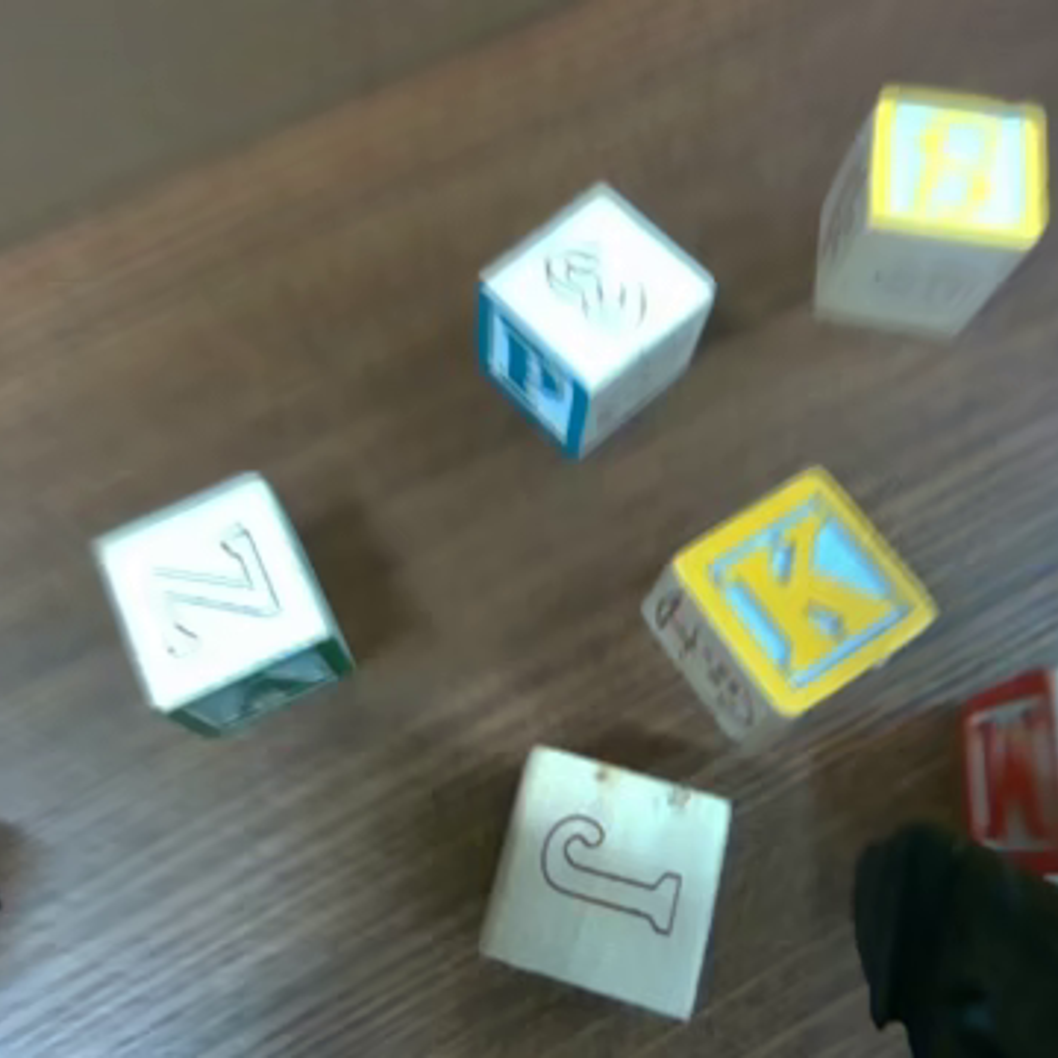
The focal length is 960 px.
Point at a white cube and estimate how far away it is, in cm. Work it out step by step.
Position in the image: (598, 292)
Edges: (510, 396), (668, 238)
Span in the image = √((668 − 510)² + (396 − 238)²) = 223 px
Real span ≈ 4.1 cm
Depth = focal length × real span / span in the image = 960 × 4.1 / 223 = 17.7 cm
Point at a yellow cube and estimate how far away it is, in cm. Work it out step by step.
Position in the image: (789, 603)
Edges: (729, 522), (839, 685)
Span in the image = √((839 − 729)² + (685 − 522)²) = 197 px
Real span ≈ 3.0 cm
Depth = focal length × real span / span in the image = 960 × 3.0 / 197 = 14.6 cm
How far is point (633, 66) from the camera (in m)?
0.22
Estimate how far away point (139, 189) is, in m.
0.22
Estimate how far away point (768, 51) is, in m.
0.22
